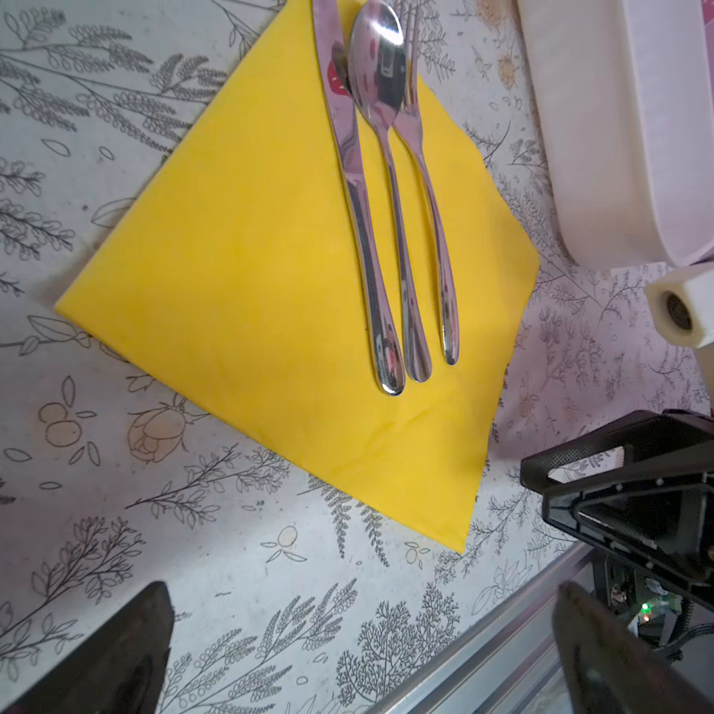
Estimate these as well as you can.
> In the wrist-mounted camera's frame, is an up or a down shift needed to point at the yellow paper napkin at (x=221, y=288)?
Up
> For the next grasp on the fork at (x=407, y=122), shift left or shift right?
Right
> For the TCP to reach the spoon at (x=379, y=63), what translation is needed in the TCP frame?
Right: 9 mm, up: 124 mm, forward: 159 mm
> Check the distance from my fingertips to the knife at (x=340, y=125).
182 mm
> Robot, how far forward along the gripper's pointing direction is the fork at (x=407, y=122) from your fingertips?
181 mm
> How far in front of the tool tip does the yellow paper napkin at (x=221, y=288) sit along the tool axis, ignoring sideways offset?
88 mm
> What's the vertical misalignment between the gripper heading and the fork at (x=407, y=122), seen in the wrist cam?
Up: 104 mm
